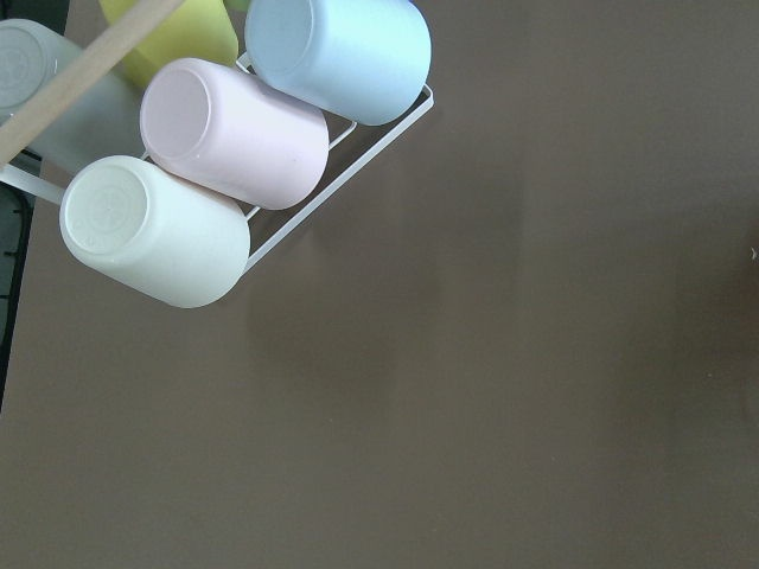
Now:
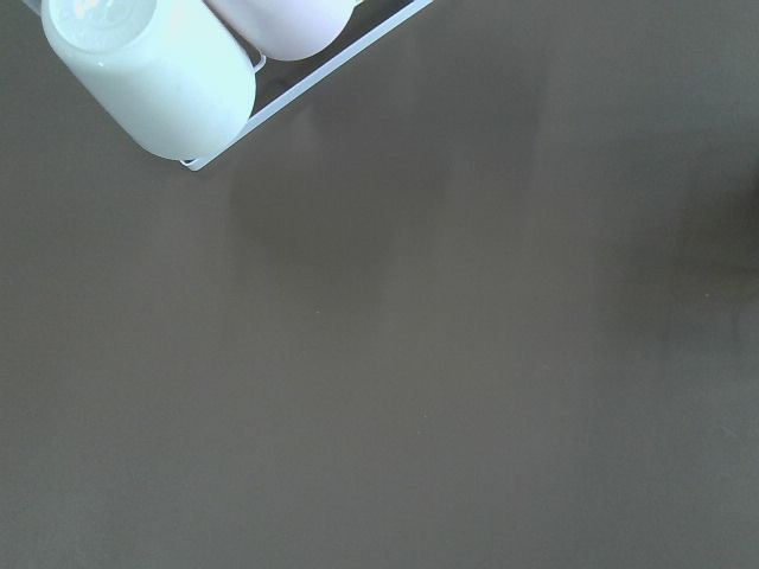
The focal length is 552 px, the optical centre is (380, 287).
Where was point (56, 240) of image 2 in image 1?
[102, 370]
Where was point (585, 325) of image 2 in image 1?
[588, 414]
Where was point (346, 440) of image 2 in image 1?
[368, 540]
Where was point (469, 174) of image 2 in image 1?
[460, 278]
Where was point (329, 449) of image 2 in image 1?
[352, 550]
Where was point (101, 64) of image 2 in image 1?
[108, 260]
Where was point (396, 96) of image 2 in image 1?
[387, 213]
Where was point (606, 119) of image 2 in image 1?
[587, 212]
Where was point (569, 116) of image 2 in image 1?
[551, 214]
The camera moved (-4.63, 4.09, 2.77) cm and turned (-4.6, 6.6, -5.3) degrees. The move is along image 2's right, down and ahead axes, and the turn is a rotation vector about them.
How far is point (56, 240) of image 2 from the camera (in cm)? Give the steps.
In image 1: (102, 370)
Lens distortion: small
With the camera's turn undone = (102, 370) rotated by (4.6, -6.6, 5.3) degrees = (14, 299)
Parallax in y = 299 - 240 = 59 px
Pixels from centre = 299 - 287 = 12 px
Depth = (focal length * move down - pixels from centre * move ahead) / parallax = (552 * 4.09 - 12 * 2.77) / 59 = (2257.68 - 33.24) / 59 = 2224.44 / 59 = 37.7 cm
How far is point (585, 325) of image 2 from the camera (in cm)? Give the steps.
In image 1: (588, 414)
Lens distortion: small
With the camera's turn undone = (588, 414) rotated by (4.6, -6.6, 5.3) degrees = (506, 379)
Parallax in x = 506 - 585 = -79 px
Pixels from centre = 506 - 380 = 126 px
Depth = (focal length * move right - pixels from centre * move ahead) / parallax = (552 * (-4.63) - 126 * 2.77) / (-79) = (-2555.76 - 349.02) / (-79) = -2904.78 / (-79) = 36.8 cm
